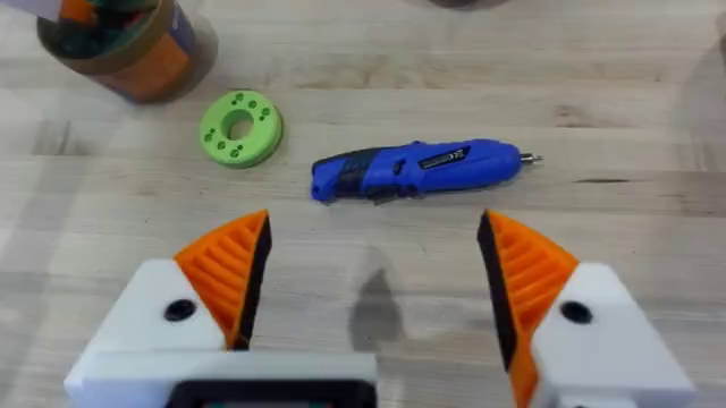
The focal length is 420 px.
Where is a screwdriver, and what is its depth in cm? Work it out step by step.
Pixel: (414, 170)
Edges: (310, 183), (531, 154)
Span in pixels = sqrt((531 - 310)**2 + (183 - 154)**2) = 223 px
True span ~ 22.5 cm
Distance = focal length * true span / span in pixels = 420 * 22.5 / 223 = 42.4 cm
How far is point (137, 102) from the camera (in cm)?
50.1
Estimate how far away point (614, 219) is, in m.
0.40
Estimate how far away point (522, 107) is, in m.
0.45
